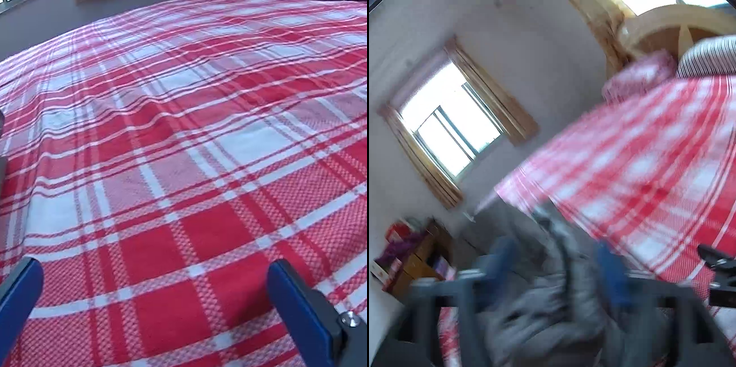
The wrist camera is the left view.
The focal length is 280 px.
(1) Could you estimate how far the red plaid bed located at 206,168 is from the camera?
Options: 12.3 cm | 18.7 cm | 28.5 cm
Solution: 18.7 cm
(2) Measure the red plaid bed located at 206,168 to the surface at 316,208, straight line.
Options: 2.1 cm | 4.1 cm | 7.8 cm
Solution: 7.8 cm
(3) Report the depth value at the surface at 316,208.
Options: 9.8 cm | 14.3 cm
Solution: 14.3 cm
(4) Distance of the surface at 180,110 relative to the surface at 107,261?
Options: 28.1 cm | 48.2 cm | 16.4 cm
Solution: 16.4 cm
(5) whats closer to the camera the surface at 273,28 or the surface at 144,259
Options: the surface at 144,259 | the surface at 273,28
Solution: the surface at 144,259
(6) For the log: distance between the surface at 218,227 and the surface at 231,194?
Options: 2.6 cm | 1.2 cm
Solution: 2.6 cm
(7) depth check: the surface at 180,110 beyond the surface at 231,194?
Options: No | Yes
Solution: Yes
